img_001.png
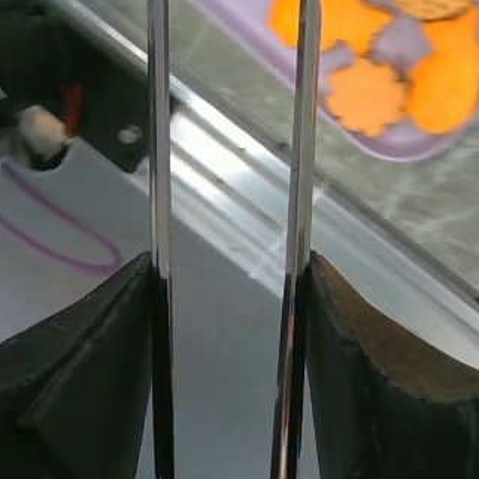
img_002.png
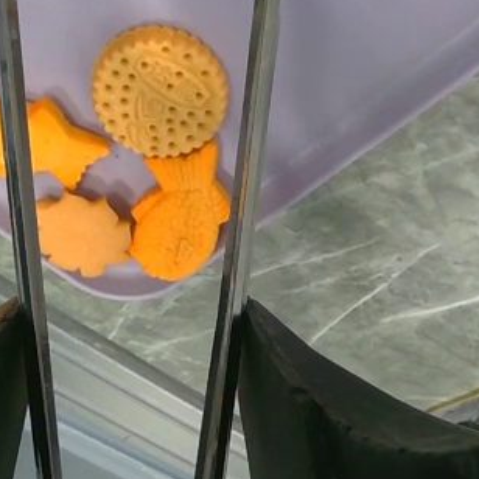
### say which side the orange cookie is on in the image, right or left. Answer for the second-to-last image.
right

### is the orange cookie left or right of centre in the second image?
left

